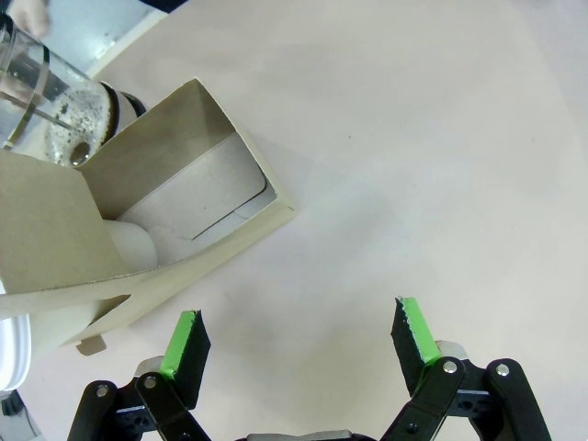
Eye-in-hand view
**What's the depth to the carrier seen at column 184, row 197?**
0.257m

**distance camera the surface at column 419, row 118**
0.236m

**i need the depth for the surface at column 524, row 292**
0.213m

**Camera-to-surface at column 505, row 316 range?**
0.214m

